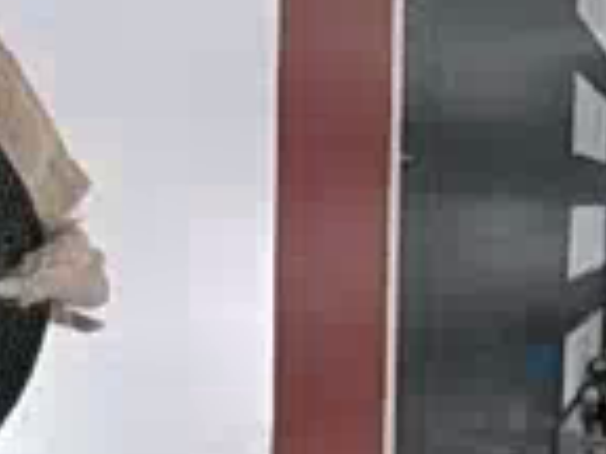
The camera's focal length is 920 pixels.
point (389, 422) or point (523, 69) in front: point (389, 422)
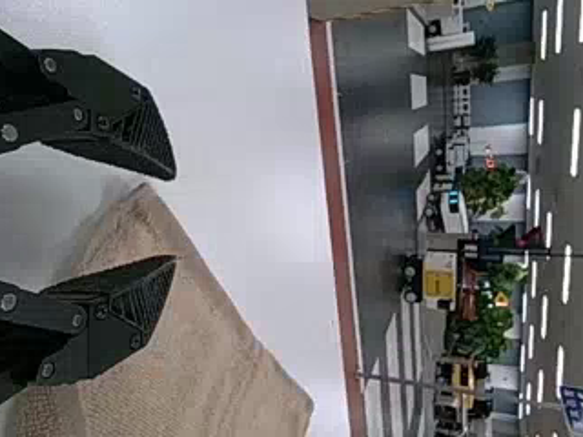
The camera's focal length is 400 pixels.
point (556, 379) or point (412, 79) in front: point (412, 79)
